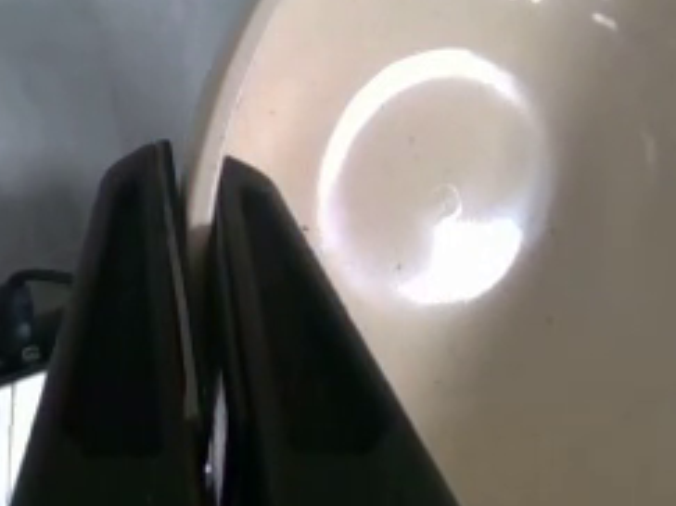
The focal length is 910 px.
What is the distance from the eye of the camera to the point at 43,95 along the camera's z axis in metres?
0.71

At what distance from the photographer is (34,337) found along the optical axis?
1.651ft

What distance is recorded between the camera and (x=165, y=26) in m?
0.78

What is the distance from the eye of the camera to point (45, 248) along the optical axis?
714 mm

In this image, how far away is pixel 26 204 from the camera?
70.3 centimetres

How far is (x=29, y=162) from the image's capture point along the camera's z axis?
2.308 feet

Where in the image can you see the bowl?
(624,190)

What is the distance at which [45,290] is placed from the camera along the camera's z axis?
0.53 m
